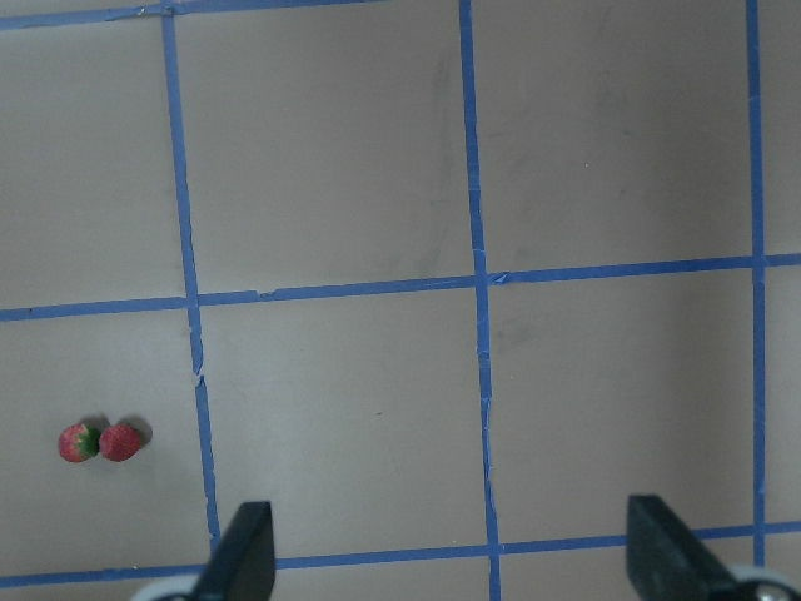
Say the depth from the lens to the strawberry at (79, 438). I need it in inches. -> 18.7
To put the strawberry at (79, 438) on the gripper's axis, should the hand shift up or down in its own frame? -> down
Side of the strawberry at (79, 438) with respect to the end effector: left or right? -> left
